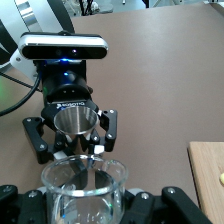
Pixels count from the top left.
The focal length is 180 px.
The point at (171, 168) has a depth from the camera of 318 mm.
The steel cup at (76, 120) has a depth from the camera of 210 mm.
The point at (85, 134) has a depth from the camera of 194 mm.
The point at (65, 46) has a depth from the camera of 199 mm.
